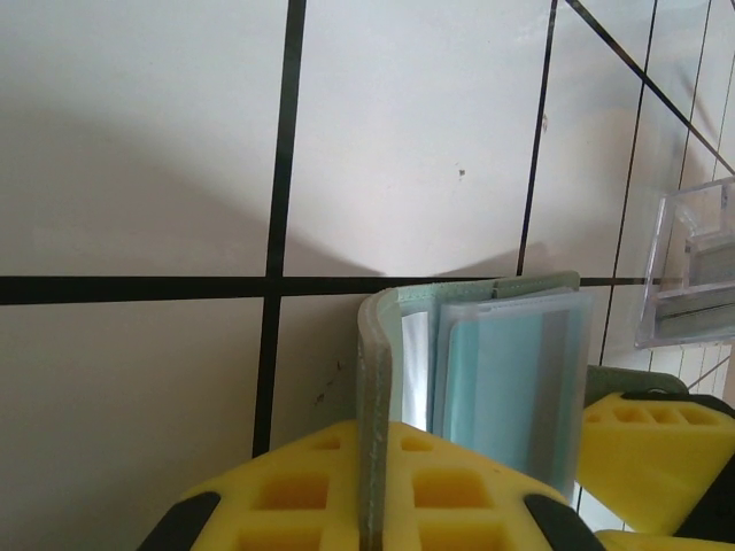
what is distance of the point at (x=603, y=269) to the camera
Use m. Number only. 0.216
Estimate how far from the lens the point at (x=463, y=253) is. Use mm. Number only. 133
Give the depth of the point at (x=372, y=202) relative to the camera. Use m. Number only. 0.105
